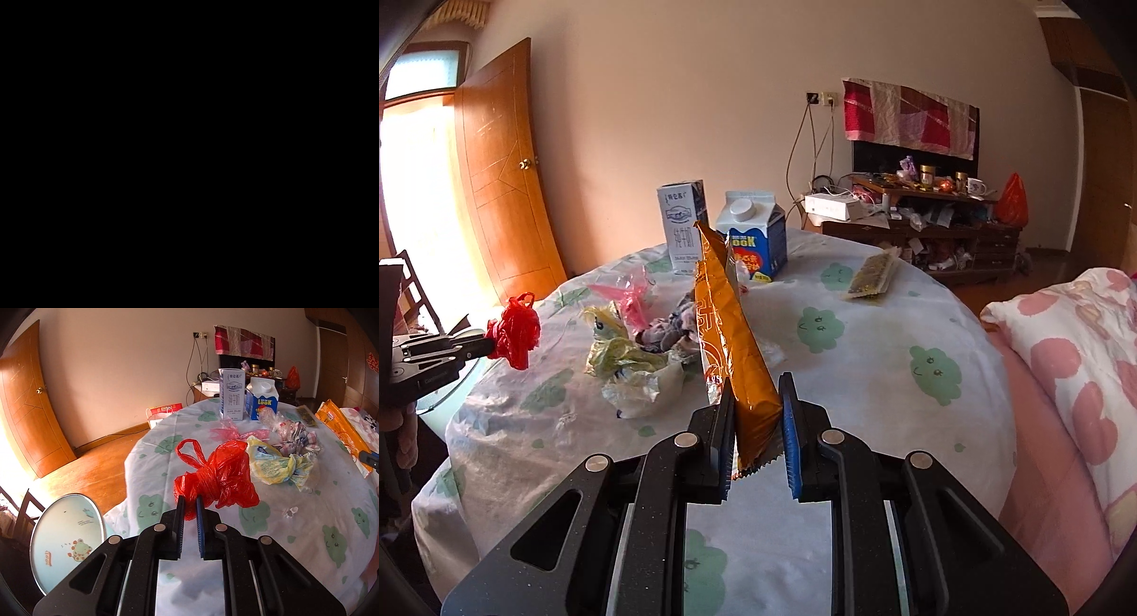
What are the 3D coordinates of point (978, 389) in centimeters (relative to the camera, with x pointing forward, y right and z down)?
(17.2, 17.5, 6.2)

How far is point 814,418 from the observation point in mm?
88

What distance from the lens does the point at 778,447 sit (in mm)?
98

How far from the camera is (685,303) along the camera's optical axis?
22.9cm

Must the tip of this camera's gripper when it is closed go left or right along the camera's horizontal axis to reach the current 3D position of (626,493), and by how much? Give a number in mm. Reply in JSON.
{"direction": "left", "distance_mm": 35}

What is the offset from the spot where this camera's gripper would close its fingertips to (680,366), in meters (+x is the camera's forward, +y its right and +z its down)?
(0.079, -0.055, 0.005)

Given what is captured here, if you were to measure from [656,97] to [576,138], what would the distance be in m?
0.560

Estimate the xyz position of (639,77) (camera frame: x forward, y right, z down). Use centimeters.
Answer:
(117.2, -65.0, -132.1)

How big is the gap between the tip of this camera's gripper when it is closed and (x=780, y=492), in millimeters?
71

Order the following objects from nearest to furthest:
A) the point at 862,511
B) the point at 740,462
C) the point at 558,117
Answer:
the point at 862,511 < the point at 740,462 < the point at 558,117

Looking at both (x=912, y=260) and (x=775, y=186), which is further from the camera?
(x=775, y=186)

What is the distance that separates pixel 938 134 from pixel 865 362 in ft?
5.770

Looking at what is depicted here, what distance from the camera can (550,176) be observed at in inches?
55.32

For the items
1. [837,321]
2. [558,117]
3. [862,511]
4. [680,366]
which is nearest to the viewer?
[862,511]

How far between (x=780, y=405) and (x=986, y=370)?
0.678 ft

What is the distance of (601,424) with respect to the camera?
0.197 meters

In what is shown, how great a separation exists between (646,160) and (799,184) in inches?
35.49

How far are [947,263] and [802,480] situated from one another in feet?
5.813

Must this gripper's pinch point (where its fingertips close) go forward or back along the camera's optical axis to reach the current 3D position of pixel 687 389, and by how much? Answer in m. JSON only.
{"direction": "forward", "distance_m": 0.095}

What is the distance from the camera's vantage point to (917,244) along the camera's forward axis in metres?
1.372

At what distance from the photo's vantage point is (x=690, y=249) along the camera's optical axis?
1.273 ft

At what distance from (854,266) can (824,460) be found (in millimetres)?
342

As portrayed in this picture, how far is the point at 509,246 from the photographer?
1.487m

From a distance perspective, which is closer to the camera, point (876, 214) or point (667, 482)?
point (667, 482)

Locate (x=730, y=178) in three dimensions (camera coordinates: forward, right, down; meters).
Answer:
(1.560, -0.132, -0.753)

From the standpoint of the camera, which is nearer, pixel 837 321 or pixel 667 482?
pixel 667 482

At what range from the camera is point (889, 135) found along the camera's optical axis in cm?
125.2
